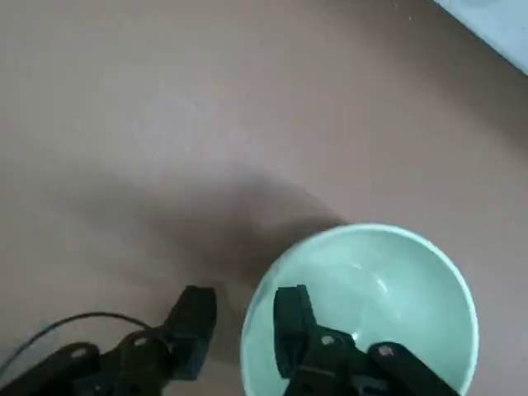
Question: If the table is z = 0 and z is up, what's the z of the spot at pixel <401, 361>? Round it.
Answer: Its height is 12 cm.

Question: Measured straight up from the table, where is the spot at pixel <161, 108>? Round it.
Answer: It's 0 cm up.

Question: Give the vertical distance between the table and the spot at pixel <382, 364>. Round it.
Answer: It's 12 cm up.

